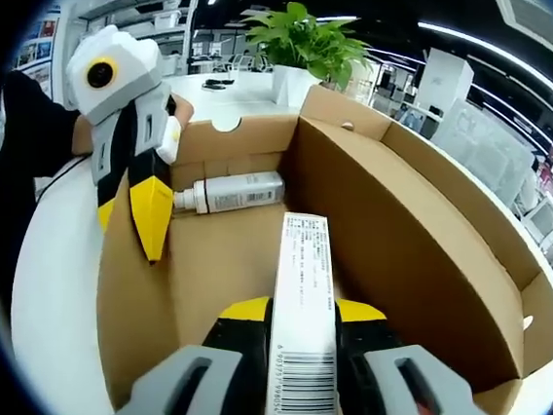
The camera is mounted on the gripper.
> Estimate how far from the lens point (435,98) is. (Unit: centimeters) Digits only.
311.0
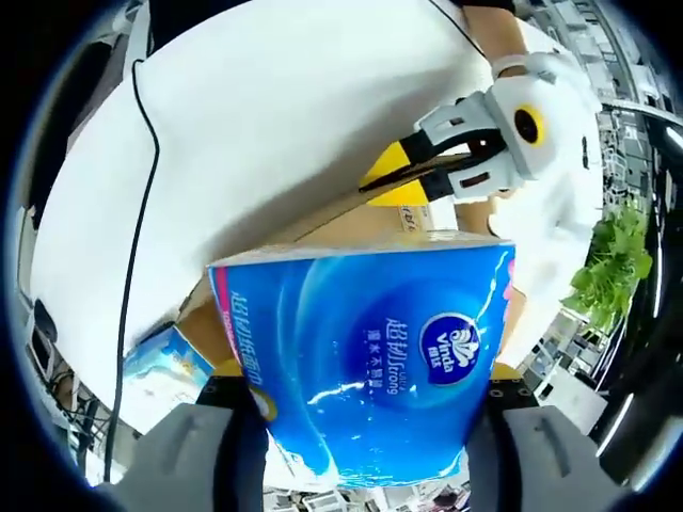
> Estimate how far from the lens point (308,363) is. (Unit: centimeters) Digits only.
6.3
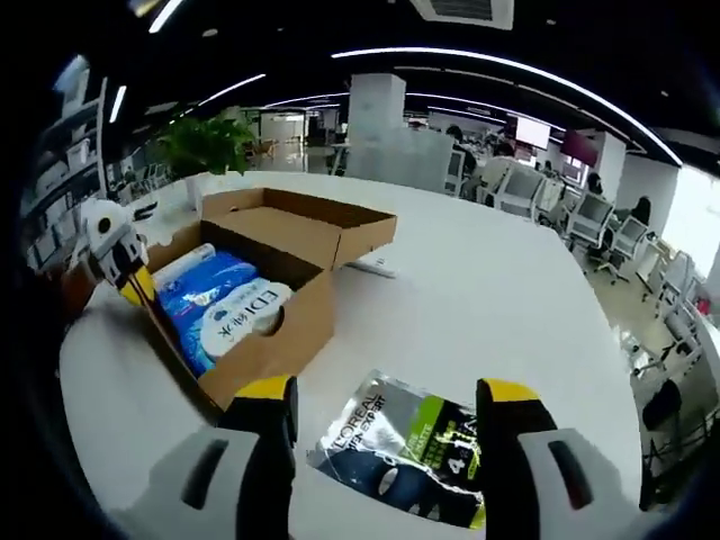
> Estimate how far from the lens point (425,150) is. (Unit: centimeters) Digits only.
86.6
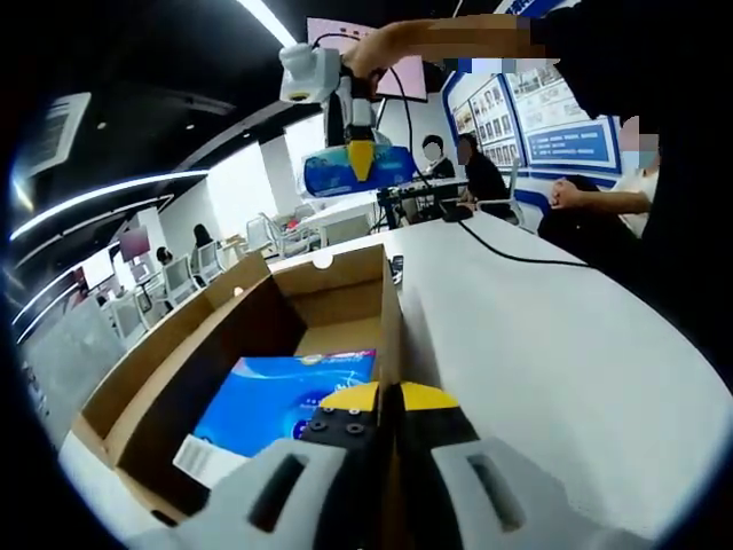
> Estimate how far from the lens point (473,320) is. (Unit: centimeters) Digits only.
26.0
